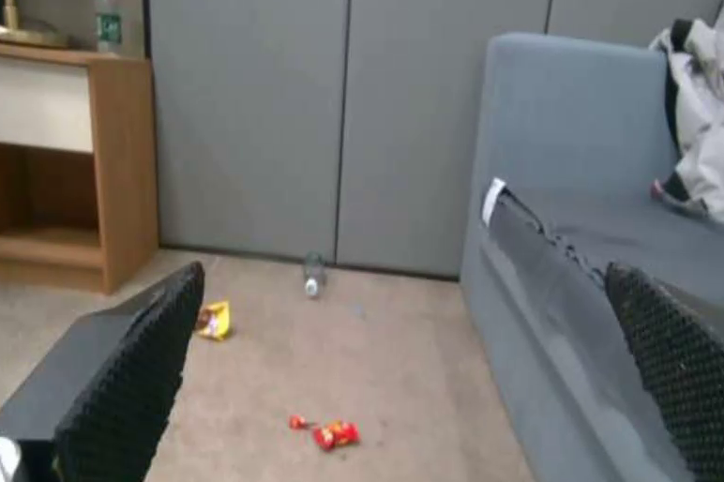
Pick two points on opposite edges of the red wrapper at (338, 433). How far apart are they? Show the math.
Actual size: about 7.6 cm
Opposite edges: (315, 440), (357, 429)
Size in pixels = sqrt((357 - 315)^2 + (440 - 429)^2) = 43 px
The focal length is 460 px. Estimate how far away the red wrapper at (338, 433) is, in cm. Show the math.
Depth = focal length * actual size / size in pixels = 460 * 7.6 / 43 = 81.3 cm
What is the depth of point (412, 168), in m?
1.467
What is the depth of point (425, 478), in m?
0.772
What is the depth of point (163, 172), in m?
1.457
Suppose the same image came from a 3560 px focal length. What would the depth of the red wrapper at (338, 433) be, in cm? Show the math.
Depth = focal length * actual size / size in pixels = 3560 * 7.6 / 43 = 629.2 cm
